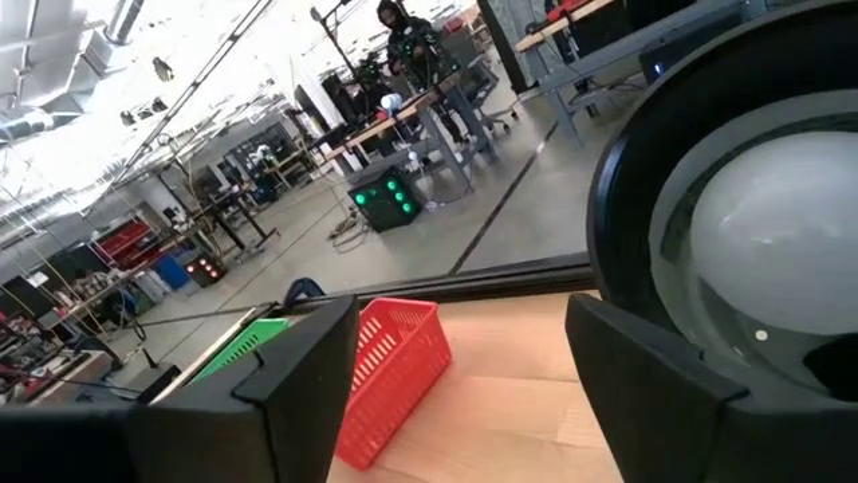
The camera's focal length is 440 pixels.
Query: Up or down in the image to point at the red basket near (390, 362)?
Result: down
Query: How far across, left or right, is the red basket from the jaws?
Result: left by 4.1 centimetres
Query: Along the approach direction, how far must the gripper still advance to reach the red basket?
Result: 19.9 centimetres
